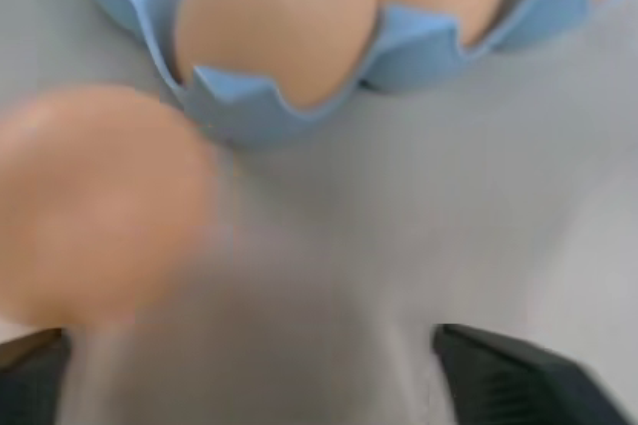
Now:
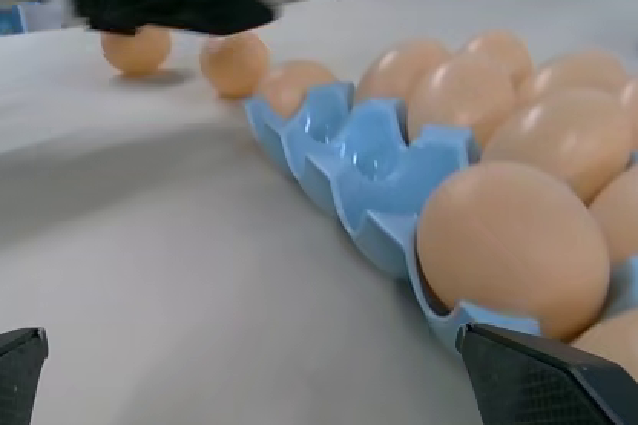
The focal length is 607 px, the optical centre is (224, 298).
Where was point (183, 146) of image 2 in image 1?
out of view
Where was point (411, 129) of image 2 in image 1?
out of view
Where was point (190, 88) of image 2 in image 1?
out of view
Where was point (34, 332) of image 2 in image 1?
on the gripper
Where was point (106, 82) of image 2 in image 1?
out of view
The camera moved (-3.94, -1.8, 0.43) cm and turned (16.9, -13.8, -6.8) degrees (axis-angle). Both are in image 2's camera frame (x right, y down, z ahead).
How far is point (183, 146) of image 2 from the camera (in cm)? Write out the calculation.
Same point in image 1: out of view, so can't triangulate
Depth ≈ 32.5 cm
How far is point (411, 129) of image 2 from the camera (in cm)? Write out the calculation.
Same point in image 1: out of view, so can't triangulate
Depth ≈ 24.2 cm
